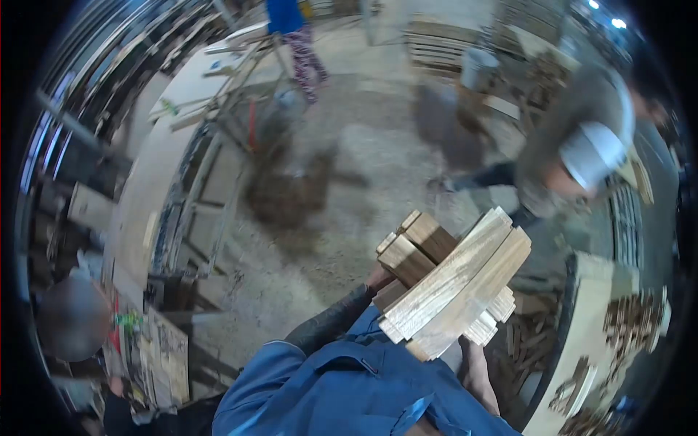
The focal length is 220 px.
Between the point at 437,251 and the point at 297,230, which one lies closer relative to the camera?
the point at 437,251

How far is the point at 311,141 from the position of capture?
198.6cm

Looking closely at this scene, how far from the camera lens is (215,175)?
1.73 metres

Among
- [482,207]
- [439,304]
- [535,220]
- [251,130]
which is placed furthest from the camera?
[251,130]

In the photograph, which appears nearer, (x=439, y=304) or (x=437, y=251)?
(x=439, y=304)

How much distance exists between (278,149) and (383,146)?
0.96m

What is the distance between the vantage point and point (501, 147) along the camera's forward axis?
156.8cm

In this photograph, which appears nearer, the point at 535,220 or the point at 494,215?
the point at 494,215

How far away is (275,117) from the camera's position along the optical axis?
6.632 ft

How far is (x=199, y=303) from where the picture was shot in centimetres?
153.0

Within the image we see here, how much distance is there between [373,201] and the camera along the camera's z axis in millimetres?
1679

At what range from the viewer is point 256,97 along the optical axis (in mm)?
1979

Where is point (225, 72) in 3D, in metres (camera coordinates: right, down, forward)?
(-1.034, -1.182, 1.273)

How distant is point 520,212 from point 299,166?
1716 mm

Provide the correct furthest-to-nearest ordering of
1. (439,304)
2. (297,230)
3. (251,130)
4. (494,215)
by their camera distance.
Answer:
(251,130)
(297,230)
(494,215)
(439,304)

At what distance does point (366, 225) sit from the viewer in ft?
5.22

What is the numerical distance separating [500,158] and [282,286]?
2076 millimetres

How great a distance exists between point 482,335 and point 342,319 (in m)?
0.26

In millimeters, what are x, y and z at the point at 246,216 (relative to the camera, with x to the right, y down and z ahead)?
(-924, -22, 1759)

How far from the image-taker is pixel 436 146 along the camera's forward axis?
66.63 inches

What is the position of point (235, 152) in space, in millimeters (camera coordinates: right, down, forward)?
(-1127, -631, 1835)

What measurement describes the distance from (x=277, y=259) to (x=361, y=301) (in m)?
1.34

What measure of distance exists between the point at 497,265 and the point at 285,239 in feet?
5.14
